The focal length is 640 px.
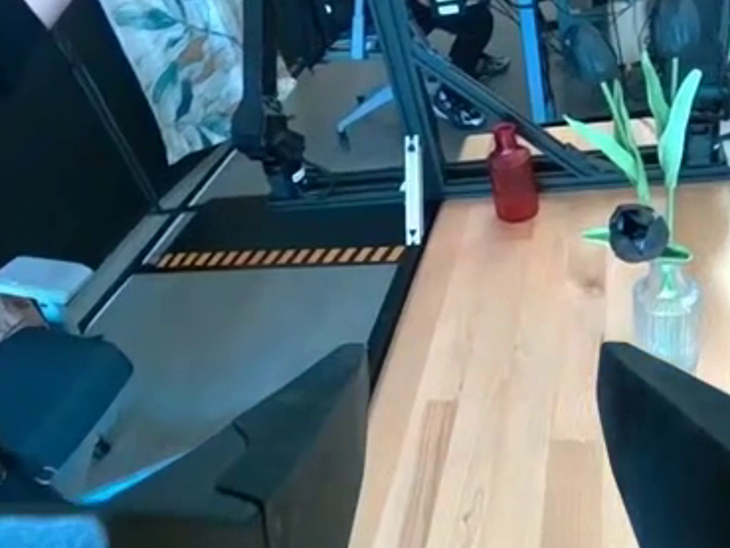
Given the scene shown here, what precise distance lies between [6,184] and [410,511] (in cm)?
234.0

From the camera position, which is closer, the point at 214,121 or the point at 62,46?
the point at 62,46

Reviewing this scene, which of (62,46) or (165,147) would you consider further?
(165,147)

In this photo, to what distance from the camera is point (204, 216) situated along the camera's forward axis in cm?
306.5

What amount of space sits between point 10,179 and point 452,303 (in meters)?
2.201

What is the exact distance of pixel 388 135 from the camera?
3.014 m

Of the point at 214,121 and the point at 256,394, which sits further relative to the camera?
the point at 214,121

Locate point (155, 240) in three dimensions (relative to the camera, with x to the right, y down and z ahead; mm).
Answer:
(-936, -154, 2991)

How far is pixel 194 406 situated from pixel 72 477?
38.5 centimetres

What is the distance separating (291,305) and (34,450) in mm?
1159

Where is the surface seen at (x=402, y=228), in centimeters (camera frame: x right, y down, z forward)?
(5.8, -6.8, 94.6)

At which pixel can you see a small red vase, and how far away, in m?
(515, 175), 0.830 m

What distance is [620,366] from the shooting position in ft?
0.306

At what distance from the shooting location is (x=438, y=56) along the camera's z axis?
83.5cm

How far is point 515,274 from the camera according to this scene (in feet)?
2.572

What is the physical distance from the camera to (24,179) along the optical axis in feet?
8.176

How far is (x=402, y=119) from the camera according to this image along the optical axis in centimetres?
88.9

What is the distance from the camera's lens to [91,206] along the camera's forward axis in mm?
2784
